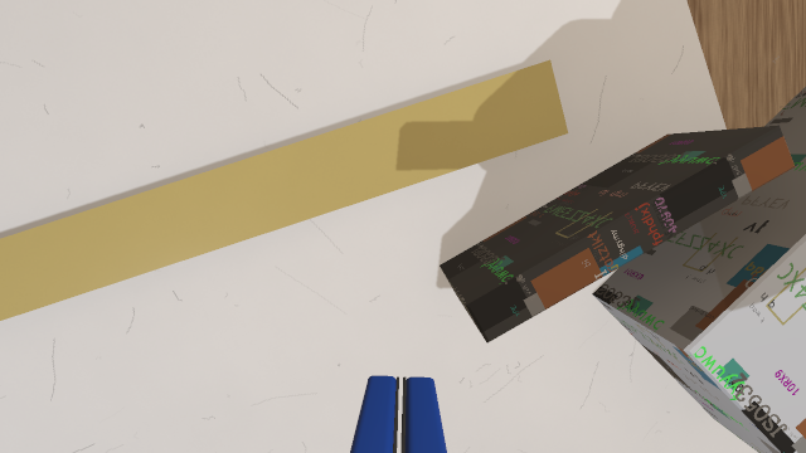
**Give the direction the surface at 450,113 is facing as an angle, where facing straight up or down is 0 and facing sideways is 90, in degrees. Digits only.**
0

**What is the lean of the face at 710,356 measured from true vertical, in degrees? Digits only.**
90

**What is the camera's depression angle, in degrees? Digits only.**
80

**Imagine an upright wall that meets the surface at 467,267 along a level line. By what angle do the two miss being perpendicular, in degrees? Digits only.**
90

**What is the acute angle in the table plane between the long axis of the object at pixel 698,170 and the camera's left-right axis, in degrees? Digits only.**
30

